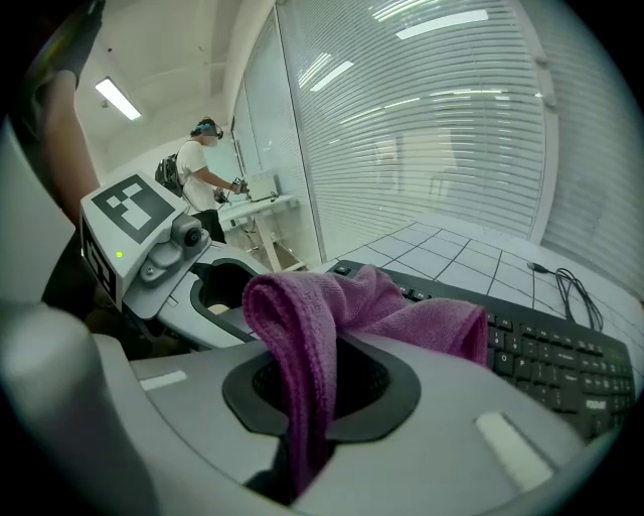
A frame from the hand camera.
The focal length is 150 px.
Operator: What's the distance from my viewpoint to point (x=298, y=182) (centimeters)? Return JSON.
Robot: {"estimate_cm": 103.8}
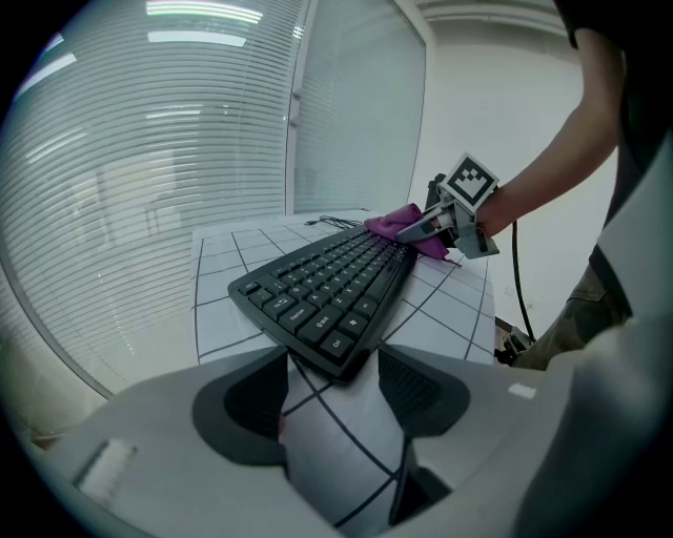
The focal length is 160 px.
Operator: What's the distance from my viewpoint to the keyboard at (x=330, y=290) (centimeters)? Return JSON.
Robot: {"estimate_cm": 15.0}
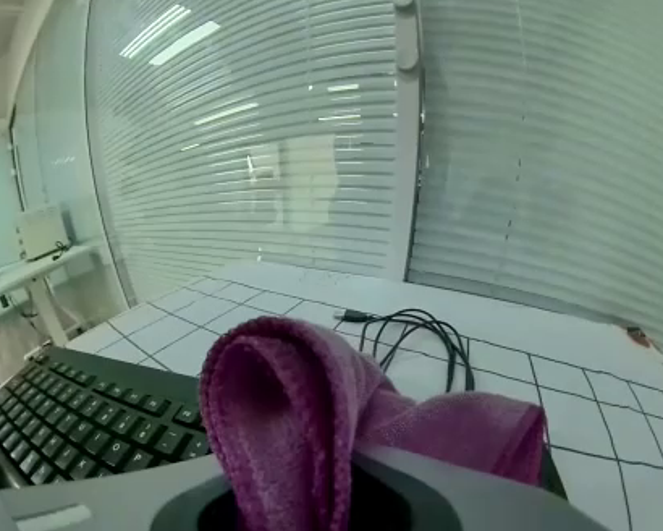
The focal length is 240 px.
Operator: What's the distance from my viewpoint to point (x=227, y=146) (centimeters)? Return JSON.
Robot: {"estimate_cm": 49.1}
